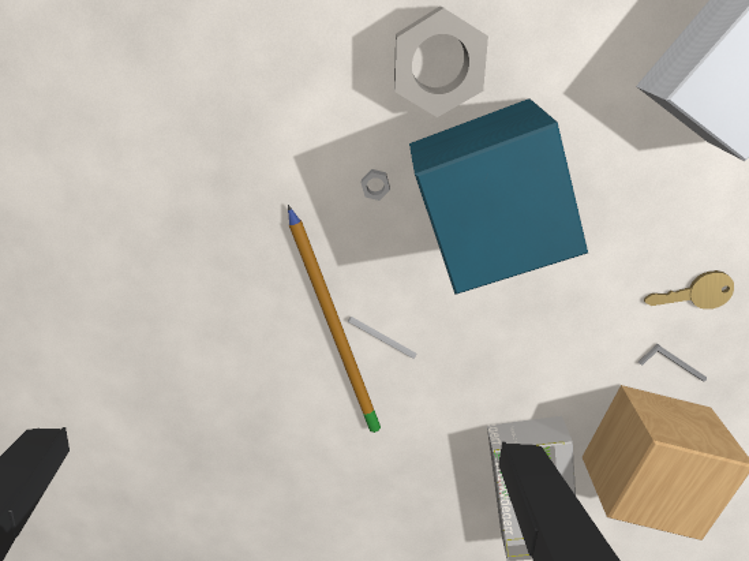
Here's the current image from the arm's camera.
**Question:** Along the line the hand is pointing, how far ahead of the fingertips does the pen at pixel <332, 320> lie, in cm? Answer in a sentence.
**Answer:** To be level with the pen at pixel <332, 320>, the gripper must still advance 21.4 cm.

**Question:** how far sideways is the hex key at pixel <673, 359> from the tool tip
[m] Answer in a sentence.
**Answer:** Lining my fingers up with the hex key at pixel <673, 359> takes a sideways move of 0.195 m right.

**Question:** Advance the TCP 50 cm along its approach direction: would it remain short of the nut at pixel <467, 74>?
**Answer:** No.

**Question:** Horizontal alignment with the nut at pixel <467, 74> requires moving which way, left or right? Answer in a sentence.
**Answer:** The side of the gripper that the nut at pixel <467, 74> is on is the right.

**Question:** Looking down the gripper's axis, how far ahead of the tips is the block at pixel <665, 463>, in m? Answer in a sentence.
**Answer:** Moving straight along its axis, the tool tip reaches the level of the block at pixel <665, 463> after 0.162 m.

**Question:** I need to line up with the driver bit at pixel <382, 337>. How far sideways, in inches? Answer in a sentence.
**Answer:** I need to move sideways to line up with the driver bit at pixel <382, 337>, and the move is 1.5 in right.

